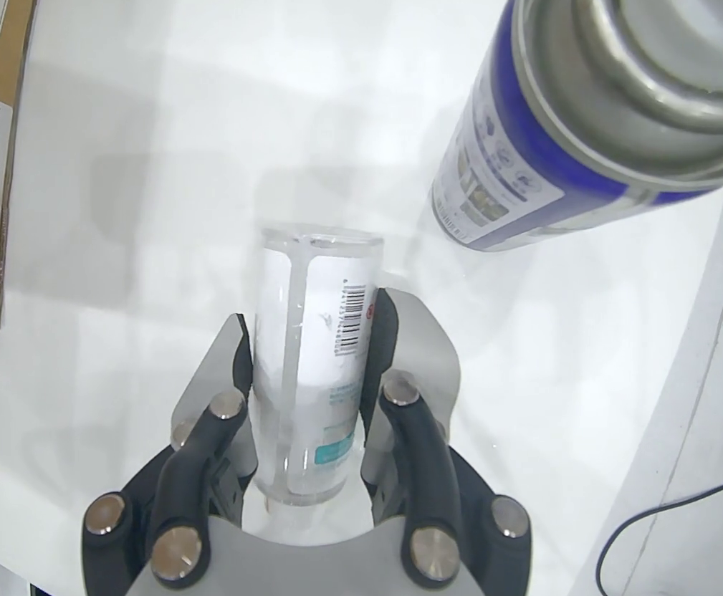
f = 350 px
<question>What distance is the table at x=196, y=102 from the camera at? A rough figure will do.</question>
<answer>I'd say 14 cm.</answer>
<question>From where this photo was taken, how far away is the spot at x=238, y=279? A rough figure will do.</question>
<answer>Close to 15 cm.</answer>
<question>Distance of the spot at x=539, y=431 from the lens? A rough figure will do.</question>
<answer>The spot at x=539, y=431 sits about 14 cm away.</answer>
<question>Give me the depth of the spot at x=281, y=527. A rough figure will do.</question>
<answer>16 cm or so.</answer>
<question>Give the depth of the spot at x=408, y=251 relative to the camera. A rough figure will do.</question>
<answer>14 cm, roughly.</answer>
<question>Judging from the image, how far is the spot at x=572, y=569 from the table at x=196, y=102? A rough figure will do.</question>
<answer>Looks like 26 cm.</answer>
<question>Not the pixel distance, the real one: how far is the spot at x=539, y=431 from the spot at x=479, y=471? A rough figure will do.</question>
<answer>roughly 3 cm</answer>
